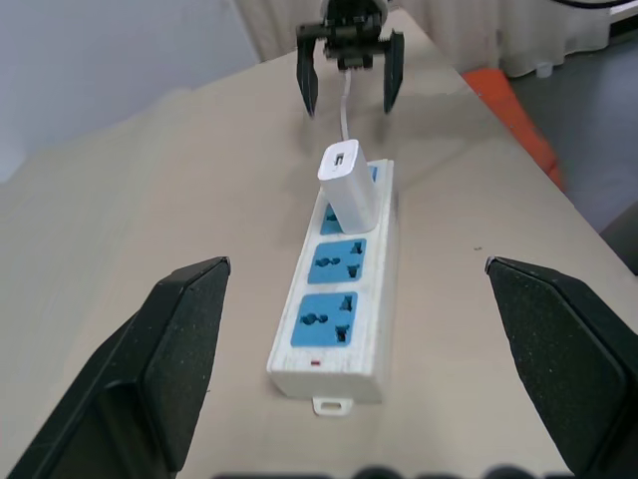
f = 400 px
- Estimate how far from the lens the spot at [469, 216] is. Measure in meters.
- About 0.285 m
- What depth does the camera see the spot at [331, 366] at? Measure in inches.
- About 7.8 in
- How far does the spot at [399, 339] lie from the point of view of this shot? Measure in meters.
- About 0.236 m
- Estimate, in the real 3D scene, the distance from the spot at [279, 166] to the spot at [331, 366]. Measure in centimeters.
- About 27.5 cm
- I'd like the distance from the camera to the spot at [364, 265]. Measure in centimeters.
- About 23.7 cm
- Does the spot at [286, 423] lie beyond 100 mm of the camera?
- Yes
